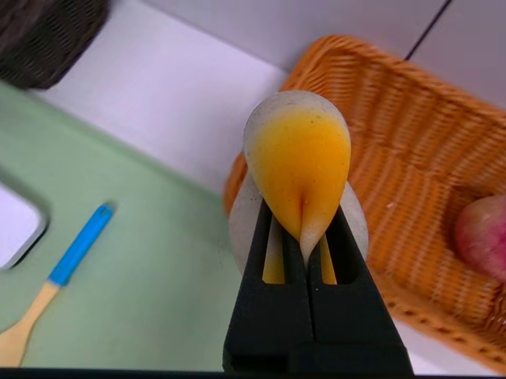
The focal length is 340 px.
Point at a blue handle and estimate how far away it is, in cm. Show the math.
Location: (61, 274)
Edge pixels: (55, 283), (108, 203)
Apparent span = sqrt((108 - 55)^2 + (283 - 203)^2) = 96 px
True span ≈ 7.8 cm
Depth = focal length * true span / apparent span = 340 * 7.8 / 96 = 27.6 cm
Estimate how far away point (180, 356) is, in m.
0.285
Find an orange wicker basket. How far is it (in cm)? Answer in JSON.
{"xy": [447, 151], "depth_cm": 32.5}
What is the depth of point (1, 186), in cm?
28.7
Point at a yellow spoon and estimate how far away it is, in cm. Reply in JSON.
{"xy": [0, 353], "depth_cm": 27.1}
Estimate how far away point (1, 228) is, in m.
0.277
